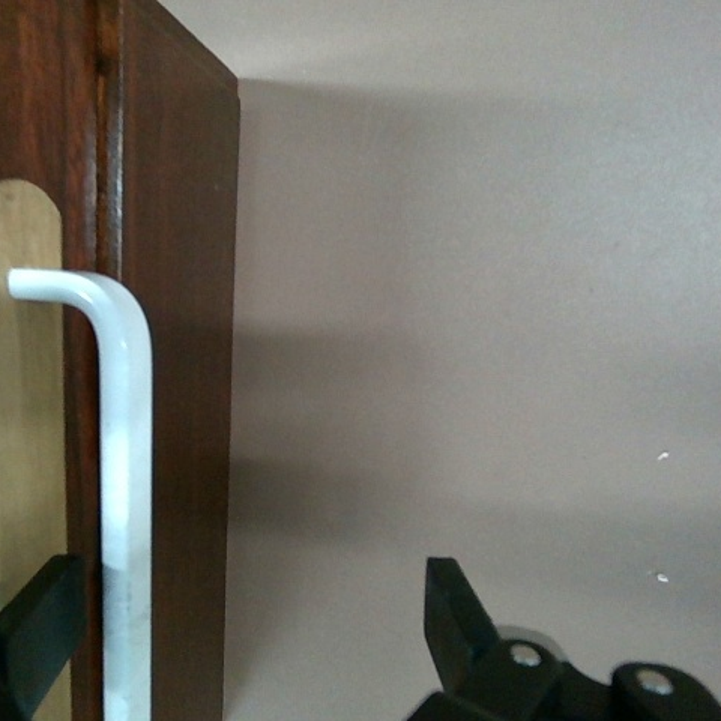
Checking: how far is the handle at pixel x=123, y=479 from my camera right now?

roughly 13.7 cm

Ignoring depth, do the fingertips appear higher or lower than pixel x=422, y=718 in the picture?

higher

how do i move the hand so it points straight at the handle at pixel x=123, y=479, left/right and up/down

left: 2.9 cm, up: 3.8 cm

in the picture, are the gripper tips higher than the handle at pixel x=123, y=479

no

